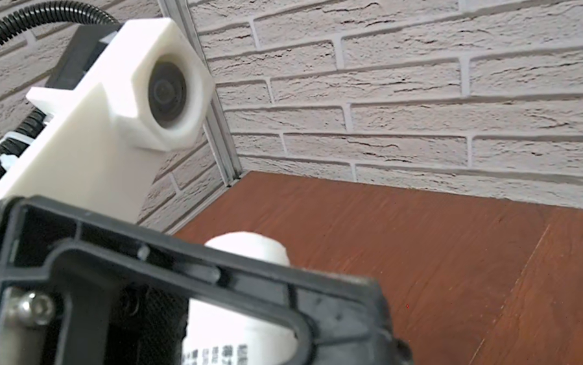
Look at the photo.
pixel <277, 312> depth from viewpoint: 74mm.
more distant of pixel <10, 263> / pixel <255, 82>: Pixel <255, 82>.
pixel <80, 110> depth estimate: 128mm.
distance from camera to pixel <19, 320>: 77mm.
